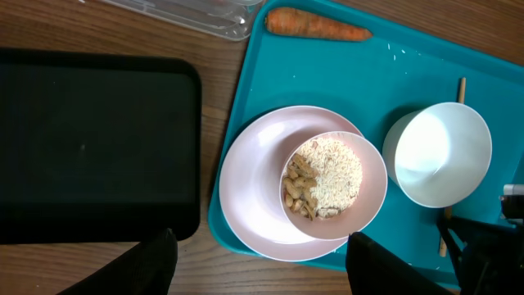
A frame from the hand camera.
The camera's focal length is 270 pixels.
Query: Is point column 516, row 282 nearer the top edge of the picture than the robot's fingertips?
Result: No.
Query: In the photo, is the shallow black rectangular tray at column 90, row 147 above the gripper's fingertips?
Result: Yes.
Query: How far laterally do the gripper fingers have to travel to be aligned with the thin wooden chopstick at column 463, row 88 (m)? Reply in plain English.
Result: Centering the tool tip on the thin wooden chopstick at column 463, row 88 calls for a sideways translation of 0.253 m right.
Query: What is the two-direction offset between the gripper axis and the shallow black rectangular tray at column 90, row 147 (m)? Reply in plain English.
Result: Aligning the claw with the shallow black rectangular tray at column 90, row 147 in the gripper's frame takes 0.189 m left and 0.055 m down.
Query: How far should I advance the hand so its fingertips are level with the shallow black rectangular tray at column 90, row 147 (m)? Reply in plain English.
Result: The forward distance from the fingertips along the approach axis to the shallow black rectangular tray at column 90, row 147 is 0.190 m.
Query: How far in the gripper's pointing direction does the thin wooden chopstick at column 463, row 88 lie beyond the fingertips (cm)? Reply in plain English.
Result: Ignoring sideways offset, the thin wooden chopstick at column 463, row 88 is ahead of the fingertips along the tool axis by 26.2 cm.
